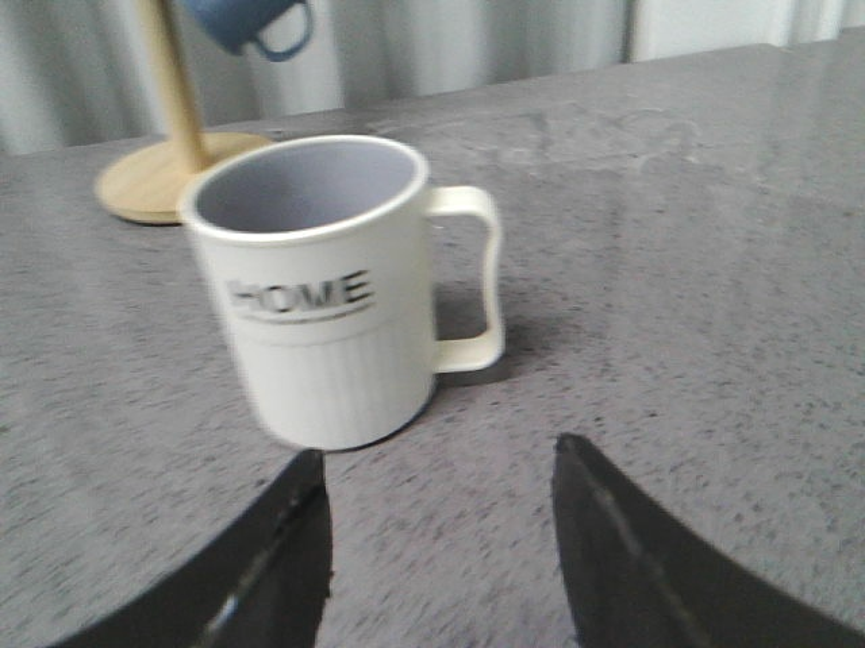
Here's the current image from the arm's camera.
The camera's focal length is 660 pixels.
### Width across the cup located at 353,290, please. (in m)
About 0.107 meters.

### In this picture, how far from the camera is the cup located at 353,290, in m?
About 0.219 meters from the camera.

